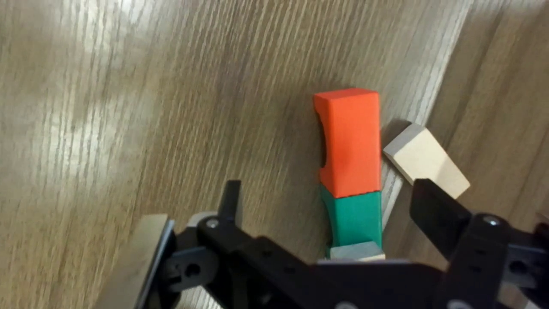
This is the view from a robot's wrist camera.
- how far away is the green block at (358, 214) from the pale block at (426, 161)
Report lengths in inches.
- 2.4 in
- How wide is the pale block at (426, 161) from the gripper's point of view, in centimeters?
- 3.1 cm
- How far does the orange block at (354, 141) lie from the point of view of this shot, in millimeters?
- 181 mm
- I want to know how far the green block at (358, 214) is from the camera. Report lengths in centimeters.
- 19.5 cm
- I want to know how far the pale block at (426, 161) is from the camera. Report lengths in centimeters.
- 21.0 cm
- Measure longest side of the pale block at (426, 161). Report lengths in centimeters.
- 6.4 cm
